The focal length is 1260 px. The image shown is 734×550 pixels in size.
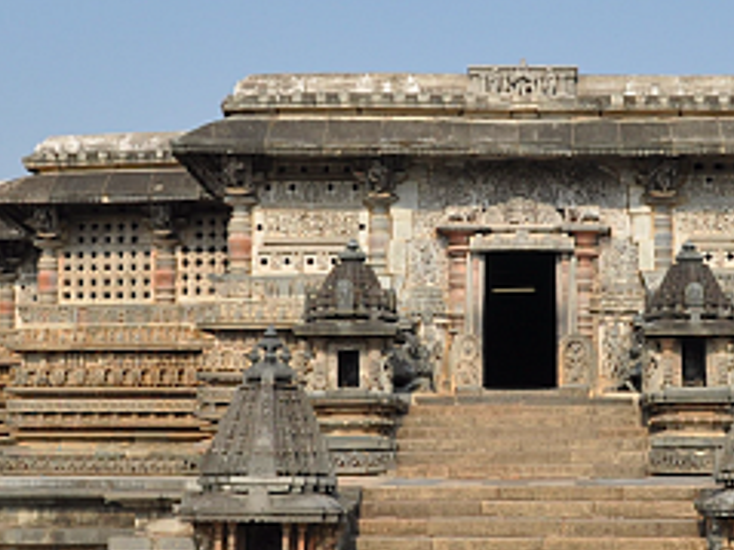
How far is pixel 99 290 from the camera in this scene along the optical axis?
81.4 feet

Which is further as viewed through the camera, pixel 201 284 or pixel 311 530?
pixel 201 284

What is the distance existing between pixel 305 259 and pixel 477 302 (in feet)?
9.76

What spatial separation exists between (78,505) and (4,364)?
37.8ft

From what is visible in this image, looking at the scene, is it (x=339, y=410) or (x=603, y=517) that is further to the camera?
(x=339, y=410)

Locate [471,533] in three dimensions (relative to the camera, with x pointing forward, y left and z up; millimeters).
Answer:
(11950, -1003, -2472)

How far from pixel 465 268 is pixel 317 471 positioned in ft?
33.1

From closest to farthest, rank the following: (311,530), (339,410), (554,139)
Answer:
(311,530) < (339,410) < (554,139)

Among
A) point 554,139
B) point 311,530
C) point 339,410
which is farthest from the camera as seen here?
point 554,139

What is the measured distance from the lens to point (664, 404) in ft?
52.0

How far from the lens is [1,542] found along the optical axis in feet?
49.9

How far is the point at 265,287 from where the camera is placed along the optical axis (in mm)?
21170

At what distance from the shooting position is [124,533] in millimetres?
14720

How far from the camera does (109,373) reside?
23.2 meters

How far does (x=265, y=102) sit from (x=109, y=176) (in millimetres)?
4451

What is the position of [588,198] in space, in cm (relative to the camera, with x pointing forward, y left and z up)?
(2111, -375, 131)

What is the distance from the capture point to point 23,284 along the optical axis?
27211 mm

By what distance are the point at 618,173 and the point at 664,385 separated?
5.30 metres

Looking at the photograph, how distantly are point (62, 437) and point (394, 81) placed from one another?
8.65m

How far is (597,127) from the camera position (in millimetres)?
21075

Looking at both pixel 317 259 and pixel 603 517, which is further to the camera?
pixel 317 259

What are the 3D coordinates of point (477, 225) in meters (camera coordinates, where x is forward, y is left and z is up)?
(21.04, -1.86, 0.82)

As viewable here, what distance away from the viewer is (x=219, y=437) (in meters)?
11.4
